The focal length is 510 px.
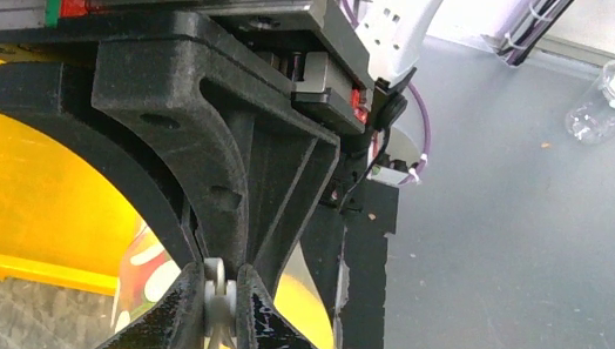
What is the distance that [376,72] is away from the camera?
0.508m

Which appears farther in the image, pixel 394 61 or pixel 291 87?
pixel 394 61

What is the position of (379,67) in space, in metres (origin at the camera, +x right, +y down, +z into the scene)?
(0.066, -0.100, 0.502)

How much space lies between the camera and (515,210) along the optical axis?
673 mm

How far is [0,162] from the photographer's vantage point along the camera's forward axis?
20.38 inches

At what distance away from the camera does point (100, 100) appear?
90 millimetres

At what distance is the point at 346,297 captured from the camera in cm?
53.8

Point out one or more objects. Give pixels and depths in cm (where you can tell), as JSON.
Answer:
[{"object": "clear bottle", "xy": [612, 96]}, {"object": "whitish zipper", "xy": [218, 284], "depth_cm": 12.4}]

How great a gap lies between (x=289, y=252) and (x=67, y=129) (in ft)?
0.304

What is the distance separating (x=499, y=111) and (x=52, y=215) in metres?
0.617

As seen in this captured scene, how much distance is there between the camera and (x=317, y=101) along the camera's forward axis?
0.429ft

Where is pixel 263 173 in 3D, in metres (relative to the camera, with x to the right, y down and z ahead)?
(-0.014, 0.000, 0.158)

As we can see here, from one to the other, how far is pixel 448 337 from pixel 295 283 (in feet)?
1.132

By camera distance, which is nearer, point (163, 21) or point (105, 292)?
point (163, 21)

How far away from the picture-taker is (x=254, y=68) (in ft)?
0.353

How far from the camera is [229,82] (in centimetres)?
9.9

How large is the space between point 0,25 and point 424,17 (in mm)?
410

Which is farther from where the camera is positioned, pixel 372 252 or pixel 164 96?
pixel 372 252
